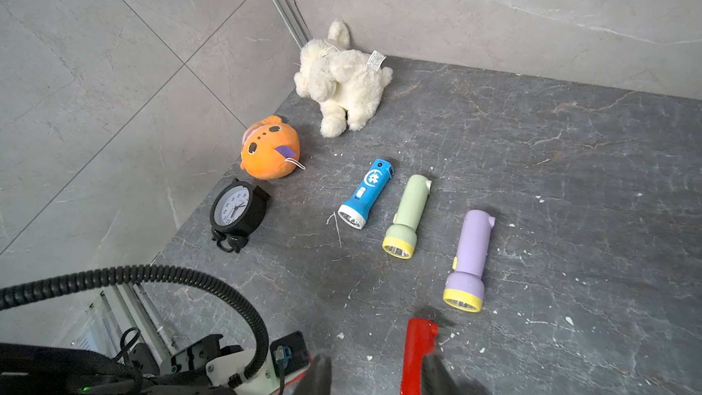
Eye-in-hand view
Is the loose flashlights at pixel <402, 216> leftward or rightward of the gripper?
right
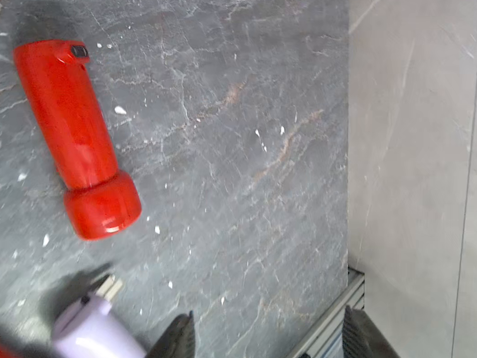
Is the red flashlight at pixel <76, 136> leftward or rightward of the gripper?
left
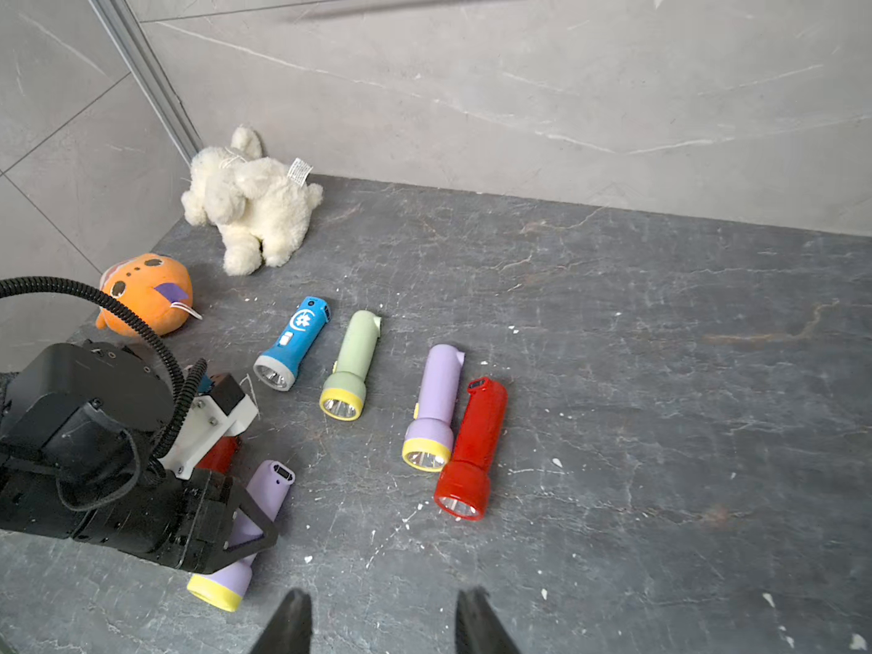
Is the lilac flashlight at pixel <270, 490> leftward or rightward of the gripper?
left
